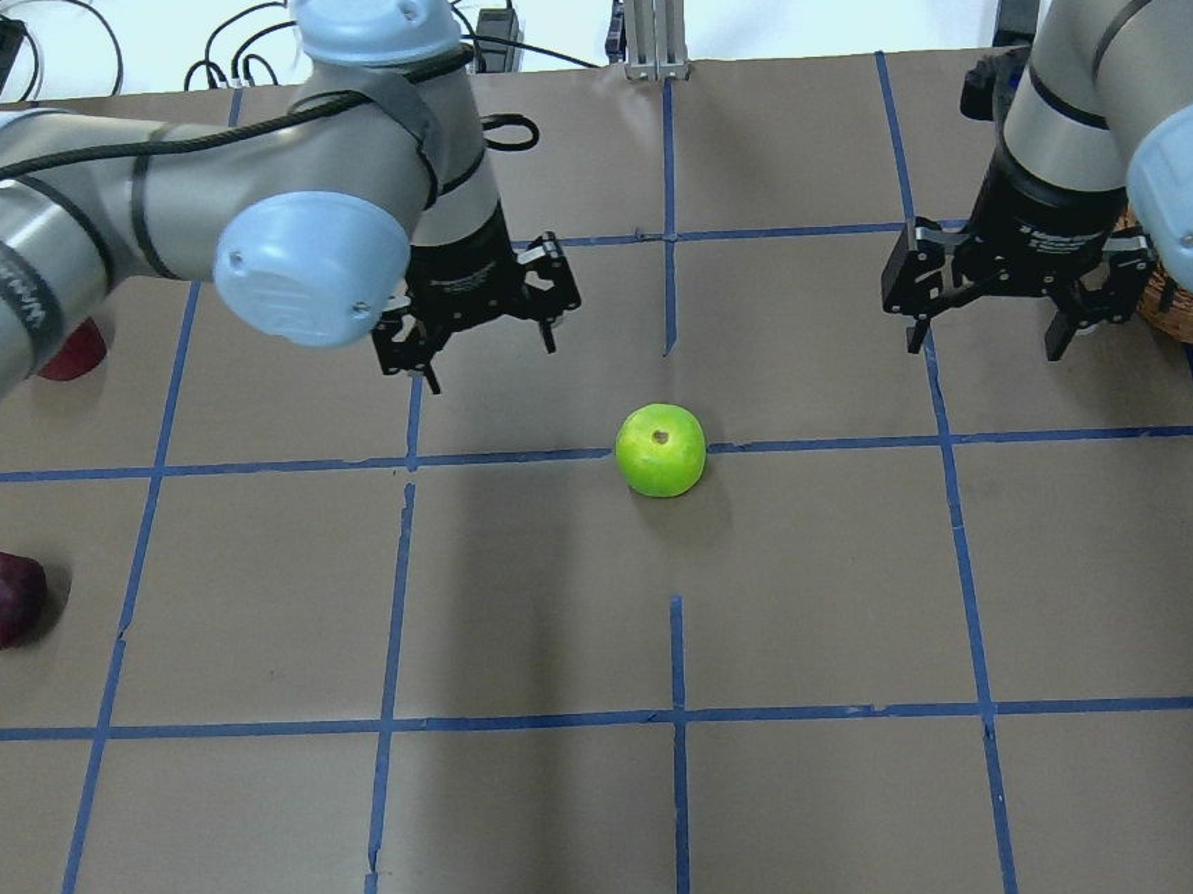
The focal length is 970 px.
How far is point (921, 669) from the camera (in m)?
0.790
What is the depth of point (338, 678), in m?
0.812
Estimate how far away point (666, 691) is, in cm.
79.4
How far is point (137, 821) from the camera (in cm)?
77.3
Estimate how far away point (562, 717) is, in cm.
79.3
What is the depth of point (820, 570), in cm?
82.8
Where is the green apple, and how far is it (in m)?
(660, 450), 0.818 m
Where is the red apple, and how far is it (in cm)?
(85, 349), 94.9 cm
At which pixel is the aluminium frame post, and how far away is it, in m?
(655, 43), 1.026 m
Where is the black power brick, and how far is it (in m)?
(504, 56), 1.176 m
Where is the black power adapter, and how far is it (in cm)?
(1017, 10), 115.5 cm
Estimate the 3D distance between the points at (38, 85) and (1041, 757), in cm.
137.8
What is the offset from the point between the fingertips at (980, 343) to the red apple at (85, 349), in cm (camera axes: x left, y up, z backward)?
77.7, 3.2, -29.8
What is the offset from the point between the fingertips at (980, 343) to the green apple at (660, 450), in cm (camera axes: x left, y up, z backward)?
21.4, -6.9, -16.7
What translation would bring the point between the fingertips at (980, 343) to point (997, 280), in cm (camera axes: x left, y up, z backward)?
1.9, 2.6, 8.5
